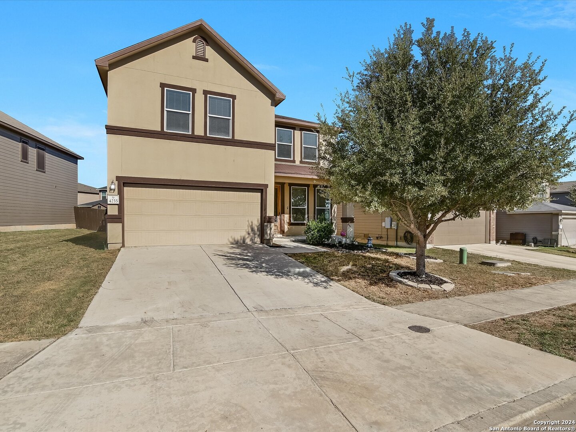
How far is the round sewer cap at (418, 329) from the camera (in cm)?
523.4
